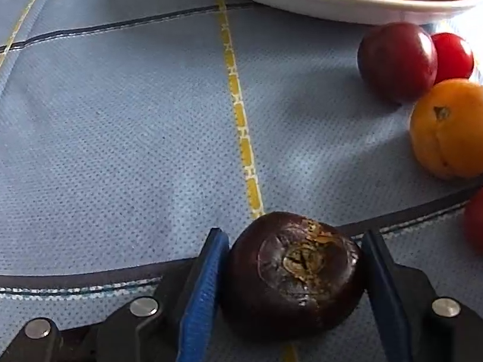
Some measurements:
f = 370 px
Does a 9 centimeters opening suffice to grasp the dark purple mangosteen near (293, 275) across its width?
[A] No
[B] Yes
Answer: [B]
